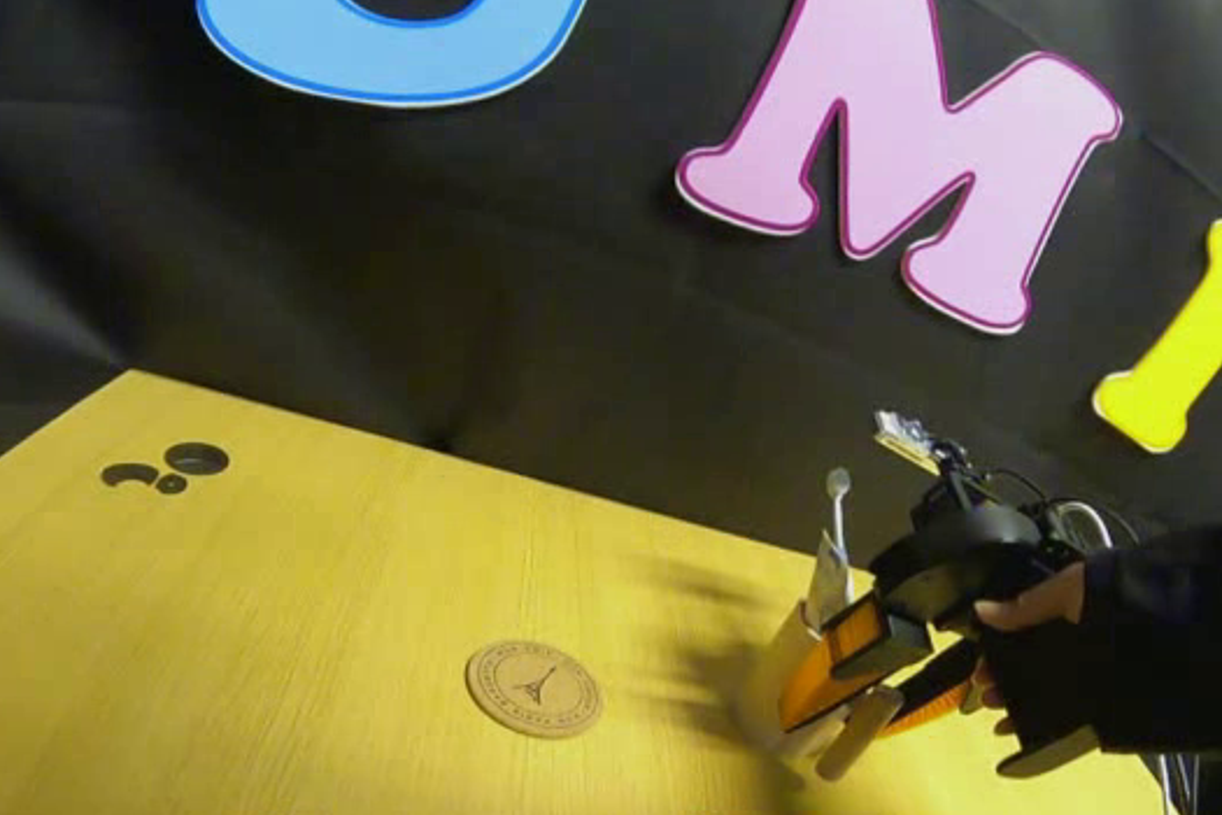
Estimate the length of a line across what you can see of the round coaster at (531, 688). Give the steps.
True size ≈ 9.3 cm
Opposite edges: (464, 672), (602, 704)
Size in the image = sqrt((602 - 464)^2 + (704 - 672)^2) = 142 px
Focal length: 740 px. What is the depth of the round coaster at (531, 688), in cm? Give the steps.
Distance from the camera = focal length * true size / size in the image = 740 * 9.3 / 142 = 48.5 cm
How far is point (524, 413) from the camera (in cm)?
66.2
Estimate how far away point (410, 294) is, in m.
0.589
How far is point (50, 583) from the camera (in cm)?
39.0
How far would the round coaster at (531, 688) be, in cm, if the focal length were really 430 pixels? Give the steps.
Distance from the camera = focal length * true size / size in the image = 430 * 9.3 / 142 = 28.2 cm
